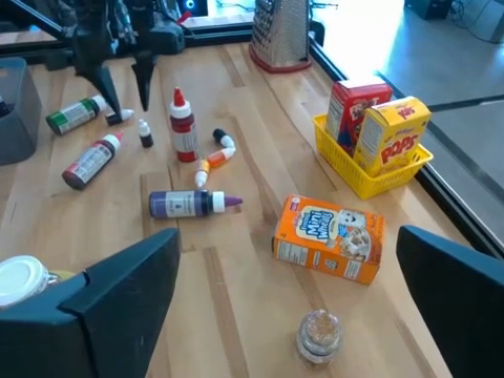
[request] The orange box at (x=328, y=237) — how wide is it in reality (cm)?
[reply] Roughly 8.1 cm
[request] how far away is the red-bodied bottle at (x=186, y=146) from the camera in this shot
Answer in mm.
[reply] Roughly 509 mm
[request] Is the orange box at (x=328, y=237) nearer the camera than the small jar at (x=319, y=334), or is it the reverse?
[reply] The small jar
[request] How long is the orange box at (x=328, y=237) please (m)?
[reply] Roughly 0.120 m
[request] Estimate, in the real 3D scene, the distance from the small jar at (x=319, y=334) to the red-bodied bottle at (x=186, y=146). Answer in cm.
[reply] Roughly 32.6 cm
